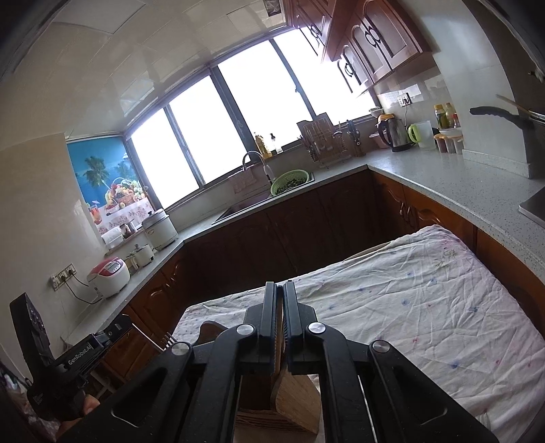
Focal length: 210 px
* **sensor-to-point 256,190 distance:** 1.8 m
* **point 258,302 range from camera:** 0.5 m
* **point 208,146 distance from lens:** 2.0 m
